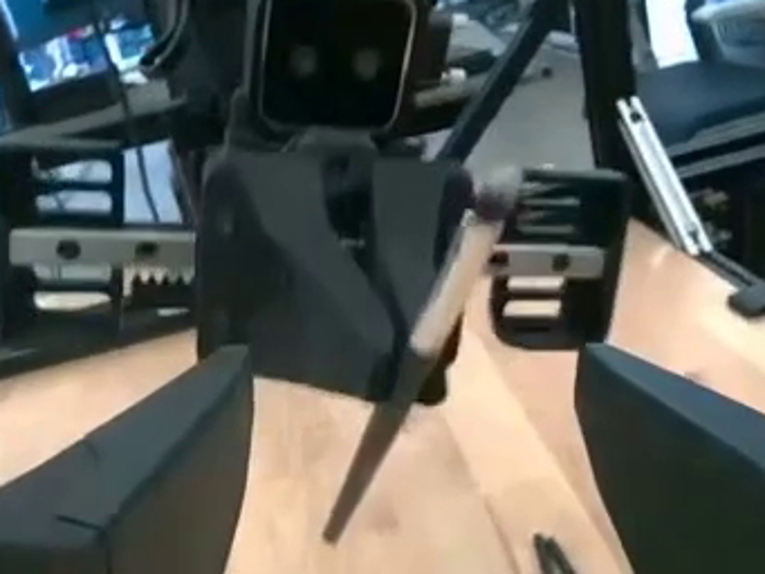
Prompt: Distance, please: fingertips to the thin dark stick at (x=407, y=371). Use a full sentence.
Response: The distance from the fingertips to the thin dark stick at (x=407, y=371) is 3.5 cm.

